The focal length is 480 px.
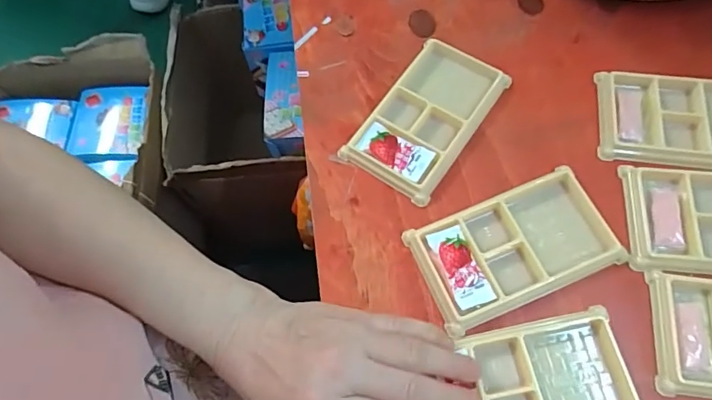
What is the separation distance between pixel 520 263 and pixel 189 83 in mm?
864

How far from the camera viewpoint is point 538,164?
375 millimetres

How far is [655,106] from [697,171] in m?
0.06

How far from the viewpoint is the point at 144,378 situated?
278 millimetres

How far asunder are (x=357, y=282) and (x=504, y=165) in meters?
0.15

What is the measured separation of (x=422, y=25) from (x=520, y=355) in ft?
0.94

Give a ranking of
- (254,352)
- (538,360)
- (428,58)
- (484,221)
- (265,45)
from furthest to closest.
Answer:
1. (265,45)
2. (428,58)
3. (484,221)
4. (538,360)
5. (254,352)

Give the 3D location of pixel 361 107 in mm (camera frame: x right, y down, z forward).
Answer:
(4, -78, 403)

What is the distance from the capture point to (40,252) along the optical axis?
283 millimetres

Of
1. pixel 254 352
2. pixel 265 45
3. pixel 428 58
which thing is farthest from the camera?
pixel 265 45

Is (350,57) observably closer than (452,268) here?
No

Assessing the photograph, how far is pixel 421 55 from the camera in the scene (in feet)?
1.35

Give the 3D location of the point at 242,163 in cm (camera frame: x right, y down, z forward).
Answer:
(-16.9, -5.4, 71.5)

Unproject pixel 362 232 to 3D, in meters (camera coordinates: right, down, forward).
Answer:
(0.005, 0.024, 0.359)

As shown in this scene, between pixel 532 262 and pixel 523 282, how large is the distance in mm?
15

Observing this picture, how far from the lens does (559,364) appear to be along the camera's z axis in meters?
0.32

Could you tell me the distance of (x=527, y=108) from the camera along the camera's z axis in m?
0.40

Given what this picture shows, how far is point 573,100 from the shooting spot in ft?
1.31

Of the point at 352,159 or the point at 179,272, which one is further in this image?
the point at 352,159

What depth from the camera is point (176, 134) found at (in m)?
1.07

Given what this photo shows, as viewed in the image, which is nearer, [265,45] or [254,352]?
[254,352]

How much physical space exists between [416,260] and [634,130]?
20.8cm

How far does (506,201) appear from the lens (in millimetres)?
353
